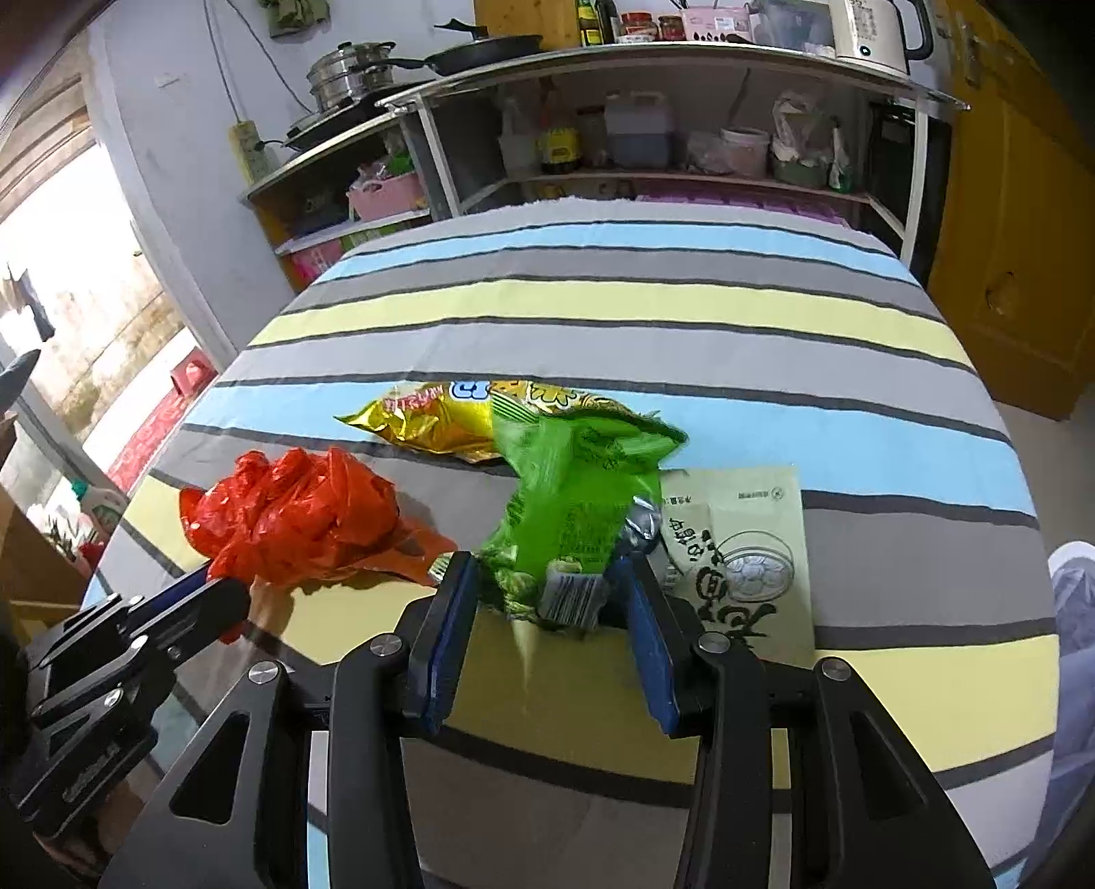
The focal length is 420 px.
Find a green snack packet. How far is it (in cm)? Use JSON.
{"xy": [583, 461], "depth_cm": 11.7}
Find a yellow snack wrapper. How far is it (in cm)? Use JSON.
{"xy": [431, 418], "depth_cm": 16.7}
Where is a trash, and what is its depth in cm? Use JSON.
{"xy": [302, 517], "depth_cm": 12.0}
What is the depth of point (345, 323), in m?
0.292
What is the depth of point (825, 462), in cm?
13.8
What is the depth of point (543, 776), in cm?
9.4
